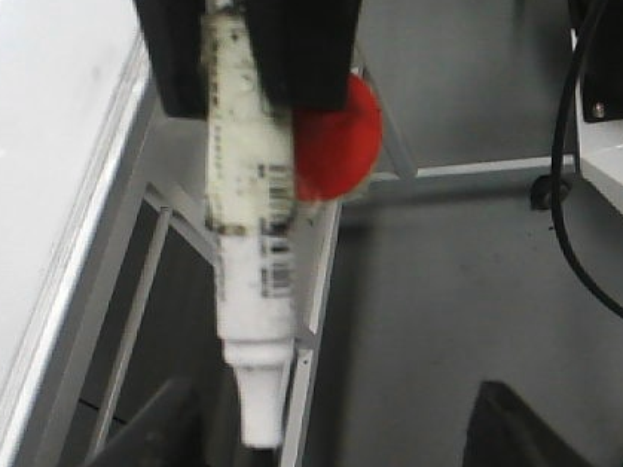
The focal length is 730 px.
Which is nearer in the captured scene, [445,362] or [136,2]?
[136,2]

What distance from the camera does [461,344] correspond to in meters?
1.172

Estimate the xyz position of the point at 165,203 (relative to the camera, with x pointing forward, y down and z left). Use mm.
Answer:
(584, -24, 115)

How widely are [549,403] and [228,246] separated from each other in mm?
1048

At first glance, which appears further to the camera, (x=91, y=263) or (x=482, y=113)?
(x=482, y=113)

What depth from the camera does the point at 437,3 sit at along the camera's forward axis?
1.600 metres

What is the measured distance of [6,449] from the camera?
0.386m

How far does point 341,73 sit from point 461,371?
3.502 feet

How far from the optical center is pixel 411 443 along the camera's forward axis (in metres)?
1.113

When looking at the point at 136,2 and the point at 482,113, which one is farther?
the point at 482,113

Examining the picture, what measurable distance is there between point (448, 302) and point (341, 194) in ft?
3.589

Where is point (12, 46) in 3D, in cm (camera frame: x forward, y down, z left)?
(46.2, -11.6, 18.5)

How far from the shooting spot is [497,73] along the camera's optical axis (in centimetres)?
144.3

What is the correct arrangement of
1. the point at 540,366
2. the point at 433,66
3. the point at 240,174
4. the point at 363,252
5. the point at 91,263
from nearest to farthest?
1. the point at 240,174
2. the point at 91,263
3. the point at 540,366
4. the point at 363,252
5. the point at 433,66

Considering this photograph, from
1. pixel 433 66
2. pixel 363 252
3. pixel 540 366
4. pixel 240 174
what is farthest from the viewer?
pixel 433 66

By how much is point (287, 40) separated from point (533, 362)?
42.35 inches

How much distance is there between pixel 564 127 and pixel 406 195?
97.4cm

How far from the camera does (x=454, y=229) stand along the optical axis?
1.284 m

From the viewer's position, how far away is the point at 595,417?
104.8 centimetres

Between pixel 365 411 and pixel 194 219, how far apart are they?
646 mm

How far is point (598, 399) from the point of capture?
41.67 inches

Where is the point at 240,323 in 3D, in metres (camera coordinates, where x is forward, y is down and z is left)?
(0.130, 0.016, 0.013)

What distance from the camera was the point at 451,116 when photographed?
142.1cm
